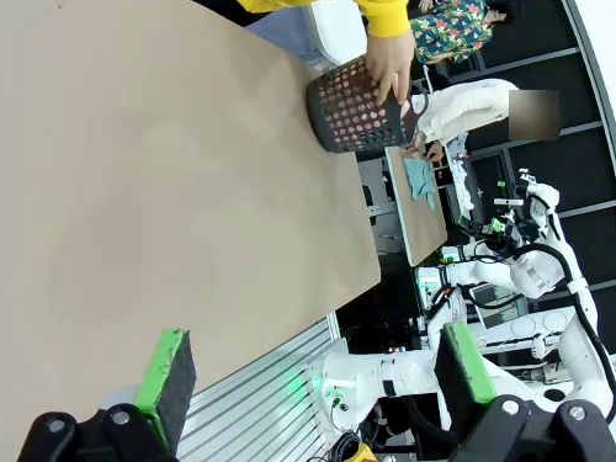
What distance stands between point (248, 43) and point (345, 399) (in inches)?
33.42

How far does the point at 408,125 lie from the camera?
1.032 m

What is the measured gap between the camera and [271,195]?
79.5 cm

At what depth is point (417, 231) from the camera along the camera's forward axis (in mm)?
2203

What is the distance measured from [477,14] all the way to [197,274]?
312.7 cm

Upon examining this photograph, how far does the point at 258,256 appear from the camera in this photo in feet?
2.367

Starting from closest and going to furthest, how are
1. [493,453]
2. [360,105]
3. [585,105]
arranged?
[493,453]
[360,105]
[585,105]

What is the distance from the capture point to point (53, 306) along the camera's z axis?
0.382m

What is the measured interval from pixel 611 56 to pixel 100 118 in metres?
4.346

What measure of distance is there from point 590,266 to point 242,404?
4.002 meters

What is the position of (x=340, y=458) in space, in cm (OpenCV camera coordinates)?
(8.3, 59.9, 106.9)

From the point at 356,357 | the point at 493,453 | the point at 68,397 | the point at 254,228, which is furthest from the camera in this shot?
the point at 356,357

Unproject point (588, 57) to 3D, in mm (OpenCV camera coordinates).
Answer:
(2656, -1625, 3426)

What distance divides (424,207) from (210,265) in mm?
2001

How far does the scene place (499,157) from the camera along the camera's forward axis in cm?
411.1

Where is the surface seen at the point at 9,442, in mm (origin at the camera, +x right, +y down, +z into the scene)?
(-263, 189, 300)

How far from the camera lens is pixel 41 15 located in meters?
0.400

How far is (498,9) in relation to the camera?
3307 millimetres

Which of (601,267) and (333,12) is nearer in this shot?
(333,12)

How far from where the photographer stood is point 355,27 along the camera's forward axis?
62.93 inches

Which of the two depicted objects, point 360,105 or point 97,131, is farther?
point 360,105

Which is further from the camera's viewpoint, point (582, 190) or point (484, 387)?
point (582, 190)

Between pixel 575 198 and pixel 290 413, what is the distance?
3.817m
